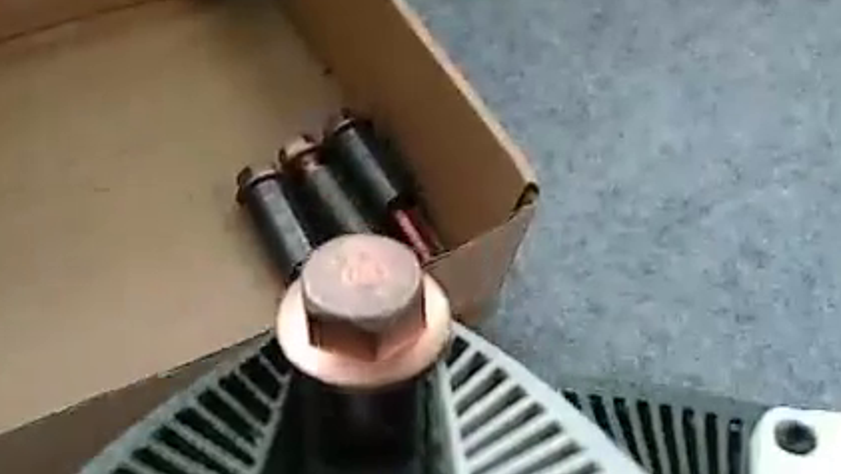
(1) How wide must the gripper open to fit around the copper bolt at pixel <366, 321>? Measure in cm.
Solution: About 2 cm
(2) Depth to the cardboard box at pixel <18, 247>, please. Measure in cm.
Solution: About 30 cm
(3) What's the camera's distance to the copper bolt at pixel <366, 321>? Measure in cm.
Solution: About 11 cm
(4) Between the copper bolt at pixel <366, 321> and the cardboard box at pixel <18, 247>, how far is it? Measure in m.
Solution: About 0.23 m
